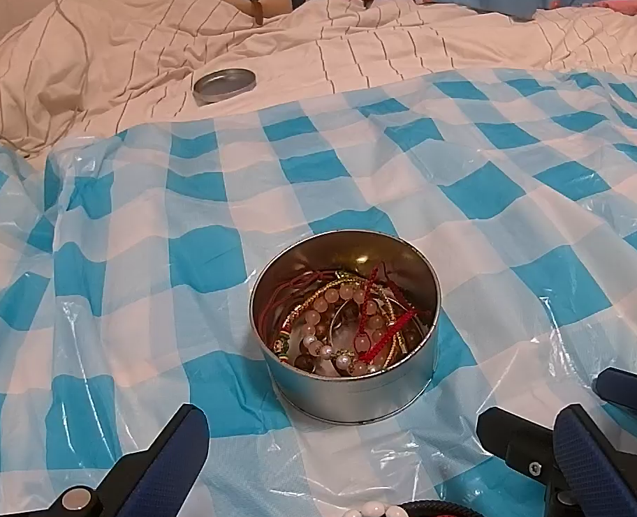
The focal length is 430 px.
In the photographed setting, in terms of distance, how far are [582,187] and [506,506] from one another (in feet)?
0.959

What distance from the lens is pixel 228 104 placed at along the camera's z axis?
574mm

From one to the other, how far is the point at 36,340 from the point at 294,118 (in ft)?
1.237

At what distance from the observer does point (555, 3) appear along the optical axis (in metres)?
0.863

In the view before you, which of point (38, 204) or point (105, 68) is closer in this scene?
point (38, 204)

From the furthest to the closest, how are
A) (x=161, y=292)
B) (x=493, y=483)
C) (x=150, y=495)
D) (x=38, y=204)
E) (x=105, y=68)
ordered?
(x=105, y=68), (x=38, y=204), (x=161, y=292), (x=493, y=483), (x=150, y=495)

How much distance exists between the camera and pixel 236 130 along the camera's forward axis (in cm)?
48.8

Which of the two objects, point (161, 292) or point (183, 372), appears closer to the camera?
point (183, 372)

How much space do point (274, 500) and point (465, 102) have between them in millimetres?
477

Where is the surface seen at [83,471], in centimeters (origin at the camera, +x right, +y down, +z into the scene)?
(-13.5, 11.3, 19.2)

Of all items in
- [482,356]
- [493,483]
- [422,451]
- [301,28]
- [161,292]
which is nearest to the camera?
[493,483]

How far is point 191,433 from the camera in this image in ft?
0.337

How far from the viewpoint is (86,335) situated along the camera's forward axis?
243 mm

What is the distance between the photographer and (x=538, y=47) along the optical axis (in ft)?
2.262

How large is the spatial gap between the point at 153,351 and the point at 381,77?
1.759ft

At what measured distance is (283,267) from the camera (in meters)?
0.249

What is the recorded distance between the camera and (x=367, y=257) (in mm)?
256

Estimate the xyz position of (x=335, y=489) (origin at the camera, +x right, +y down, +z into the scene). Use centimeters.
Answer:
(0.5, 10.8, 18.1)

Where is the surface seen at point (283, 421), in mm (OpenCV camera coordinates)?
(-20, 84, 213)

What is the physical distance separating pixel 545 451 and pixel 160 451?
0.391 feet

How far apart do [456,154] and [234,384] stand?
0.276 m

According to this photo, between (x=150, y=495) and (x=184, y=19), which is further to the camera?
(x=184, y=19)

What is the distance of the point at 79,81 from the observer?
0.644 m
